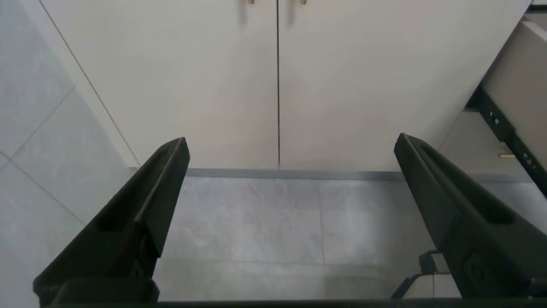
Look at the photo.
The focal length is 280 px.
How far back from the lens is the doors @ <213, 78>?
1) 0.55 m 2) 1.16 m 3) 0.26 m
1)
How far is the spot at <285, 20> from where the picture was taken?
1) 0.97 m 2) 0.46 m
2)
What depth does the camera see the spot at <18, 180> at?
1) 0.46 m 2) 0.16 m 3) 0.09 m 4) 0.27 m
1)
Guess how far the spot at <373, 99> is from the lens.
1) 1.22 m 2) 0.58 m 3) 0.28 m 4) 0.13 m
2)
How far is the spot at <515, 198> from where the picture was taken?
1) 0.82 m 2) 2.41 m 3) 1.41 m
1)
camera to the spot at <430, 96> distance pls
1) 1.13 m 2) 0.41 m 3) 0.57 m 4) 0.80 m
3)
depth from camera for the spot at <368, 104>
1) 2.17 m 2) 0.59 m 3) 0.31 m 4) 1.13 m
2)
